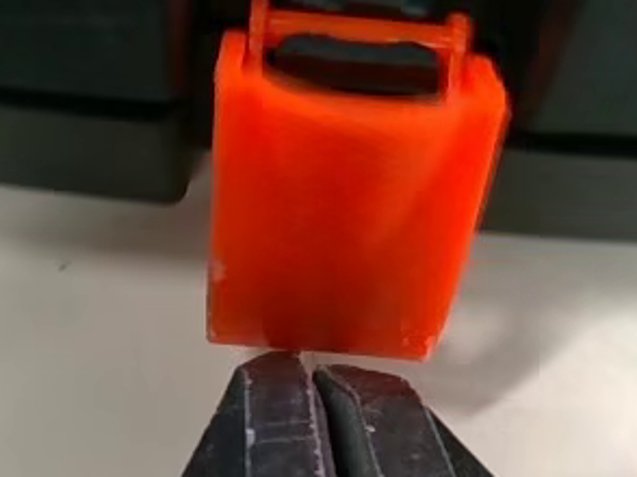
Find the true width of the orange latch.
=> about 2.8 centimeters
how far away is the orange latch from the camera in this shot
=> about 8.5 centimeters
